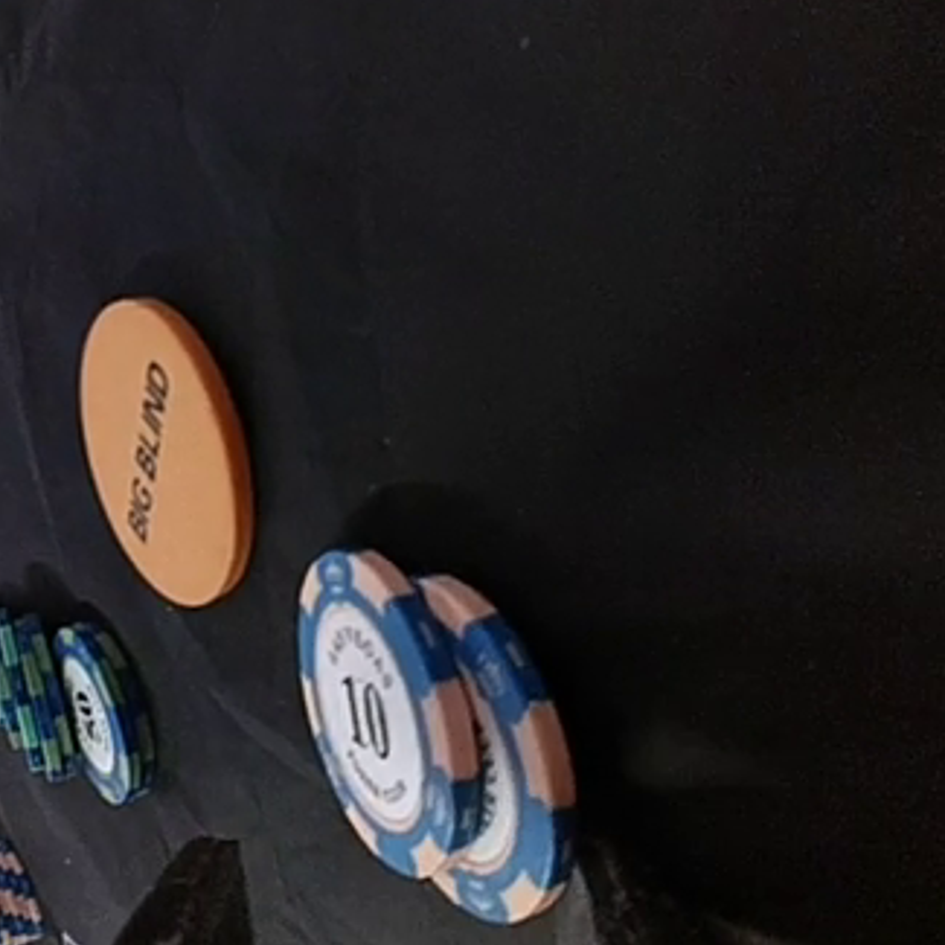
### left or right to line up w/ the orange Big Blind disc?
left

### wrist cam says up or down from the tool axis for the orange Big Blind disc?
up

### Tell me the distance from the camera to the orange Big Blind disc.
~144 mm

